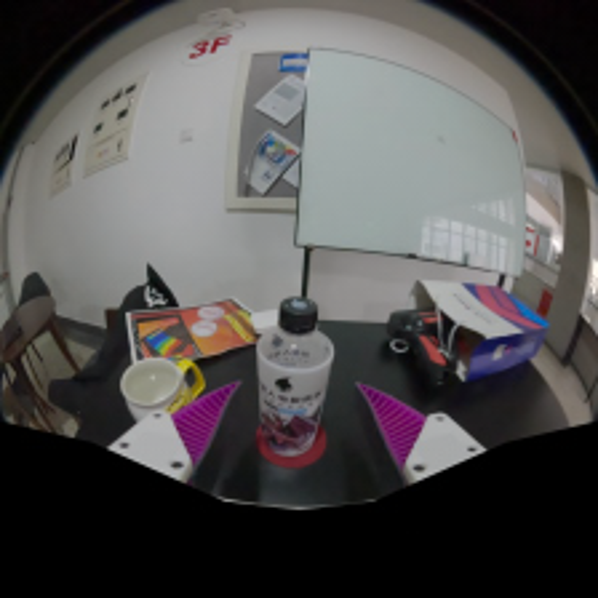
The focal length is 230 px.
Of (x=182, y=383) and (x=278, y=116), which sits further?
(x=278, y=116)

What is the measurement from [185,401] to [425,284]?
57.9 centimetres

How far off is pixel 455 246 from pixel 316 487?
3.011ft

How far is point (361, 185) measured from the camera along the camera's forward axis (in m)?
0.698

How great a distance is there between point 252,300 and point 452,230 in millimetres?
1087

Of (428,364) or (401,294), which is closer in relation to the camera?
(428,364)

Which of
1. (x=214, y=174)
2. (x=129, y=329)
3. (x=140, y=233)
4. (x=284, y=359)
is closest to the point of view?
(x=284, y=359)

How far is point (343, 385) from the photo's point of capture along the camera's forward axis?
0.357 metres

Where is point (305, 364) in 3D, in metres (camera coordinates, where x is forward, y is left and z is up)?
(0.173, -0.005, -0.050)

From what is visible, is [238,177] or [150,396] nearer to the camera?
[150,396]

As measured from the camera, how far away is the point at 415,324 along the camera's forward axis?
1.427 feet

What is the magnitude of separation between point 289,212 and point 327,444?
1086 mm

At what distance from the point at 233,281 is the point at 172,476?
4.208 feet

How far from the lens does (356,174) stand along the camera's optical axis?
27.05 inches

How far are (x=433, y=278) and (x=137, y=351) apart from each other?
144.1 centimetres

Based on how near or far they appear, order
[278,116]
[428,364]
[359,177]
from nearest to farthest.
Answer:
[428,364], [359,177], [278,116]

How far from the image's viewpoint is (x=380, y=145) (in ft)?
2.129

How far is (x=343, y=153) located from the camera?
66.4 centimetres

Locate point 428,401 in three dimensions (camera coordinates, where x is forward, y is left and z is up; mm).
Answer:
(317, -215, -172)

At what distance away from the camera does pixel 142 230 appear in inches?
44.88

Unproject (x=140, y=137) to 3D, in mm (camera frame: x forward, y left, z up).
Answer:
(874, 967, 976)

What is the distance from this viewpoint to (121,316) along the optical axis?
58.4cm

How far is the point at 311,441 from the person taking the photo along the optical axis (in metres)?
0.232
